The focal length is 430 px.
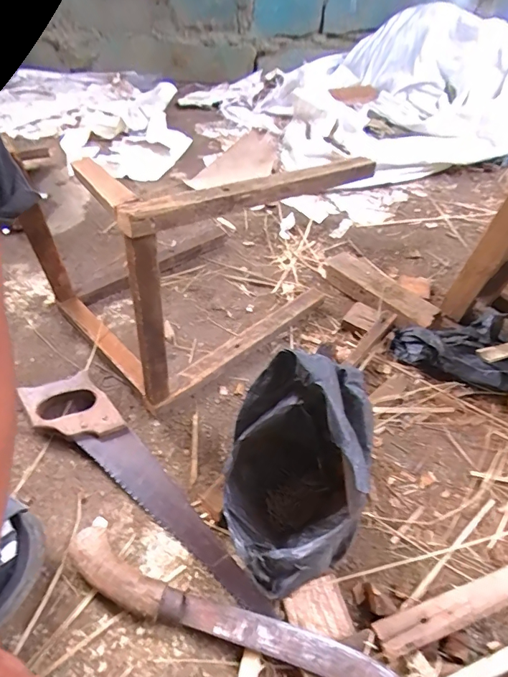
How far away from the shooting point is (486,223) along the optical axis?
966mm

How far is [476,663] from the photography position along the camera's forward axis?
0.41 metres

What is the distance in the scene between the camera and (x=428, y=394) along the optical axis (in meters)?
0.64

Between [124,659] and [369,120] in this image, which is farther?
[369,120]

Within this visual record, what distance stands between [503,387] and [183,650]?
0.54 metres

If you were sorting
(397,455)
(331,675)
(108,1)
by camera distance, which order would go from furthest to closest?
1. (108,1)
2. (397,455)
3. (331,675)

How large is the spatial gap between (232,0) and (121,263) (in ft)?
3.15

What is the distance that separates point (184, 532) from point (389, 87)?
1306 millimetres

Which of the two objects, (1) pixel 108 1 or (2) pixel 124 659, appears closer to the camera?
(2) pixel 124 659

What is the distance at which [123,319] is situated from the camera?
28.76 inches

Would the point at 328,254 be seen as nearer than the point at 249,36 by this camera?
Yes

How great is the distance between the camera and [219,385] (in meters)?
0.64

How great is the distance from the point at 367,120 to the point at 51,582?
50.81 inches

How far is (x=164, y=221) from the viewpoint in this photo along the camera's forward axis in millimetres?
433

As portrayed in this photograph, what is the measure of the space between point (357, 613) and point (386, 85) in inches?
52.43

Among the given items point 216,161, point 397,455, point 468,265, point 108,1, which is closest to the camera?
point 397,455

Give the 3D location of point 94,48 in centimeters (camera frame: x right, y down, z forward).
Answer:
(-52.8, -96.0, 143.3)

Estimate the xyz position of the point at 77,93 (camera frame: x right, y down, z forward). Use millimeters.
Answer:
(-564, -781, 1382)

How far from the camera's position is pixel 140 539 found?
0.49 meters

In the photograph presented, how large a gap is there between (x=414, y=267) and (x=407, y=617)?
65.2 cm

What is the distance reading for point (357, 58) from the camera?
140.7 centimetres

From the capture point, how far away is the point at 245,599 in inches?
17.85

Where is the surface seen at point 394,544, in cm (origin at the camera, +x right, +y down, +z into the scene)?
(16.2, 23.9, 50.2)
